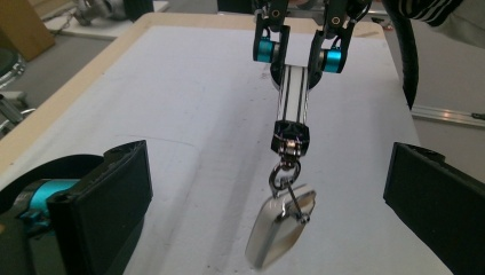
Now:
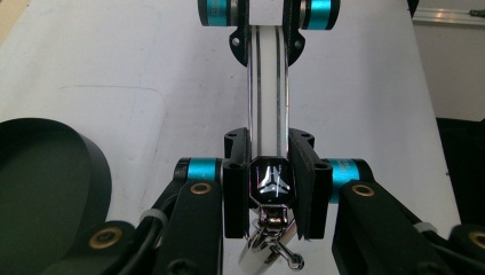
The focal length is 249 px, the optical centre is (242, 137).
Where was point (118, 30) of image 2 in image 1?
[169, 97]
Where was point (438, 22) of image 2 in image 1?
[446, 120]
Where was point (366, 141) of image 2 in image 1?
[375, 208]
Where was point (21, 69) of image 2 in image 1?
[87, 118]
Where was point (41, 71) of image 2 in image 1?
[103, 121]
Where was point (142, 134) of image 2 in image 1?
[177, 180]
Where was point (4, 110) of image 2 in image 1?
[66, 148]
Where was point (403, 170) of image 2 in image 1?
[410, 238]
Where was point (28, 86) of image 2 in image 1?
[89, 131]
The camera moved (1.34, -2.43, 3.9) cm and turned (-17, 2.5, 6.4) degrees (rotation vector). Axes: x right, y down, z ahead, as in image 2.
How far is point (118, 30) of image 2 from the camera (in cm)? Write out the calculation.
Same point in image 1: (169, 97)
Lens distortion: small
Corrected for the turn = (169, 97) rotated by (17, -2.5, -6.4) degrees = (141, 24)
Shift in x = 141 - 118 = 23 px
Pixels from centre = 141 - 242 = -101 px
Depth = (focal length * move right - pixels from centre * move ahead) / shift = (249 * 1.34 - (-101) * 3.9) / 23 = (333.66 - (-393.9)) / 23 = 727.56 / 23 = 31.6 cm
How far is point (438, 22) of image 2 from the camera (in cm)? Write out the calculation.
Same point in image 1: (446, 120)
Lens distortion: small
Corrected for the turn = (446, 120) rotated by (17, -2.5, -6.4) degrees = (436, 20)
Shift in x = 436 - 438 = -2 px, too small to triangulate
Depth by eye ~ 104.6 cm
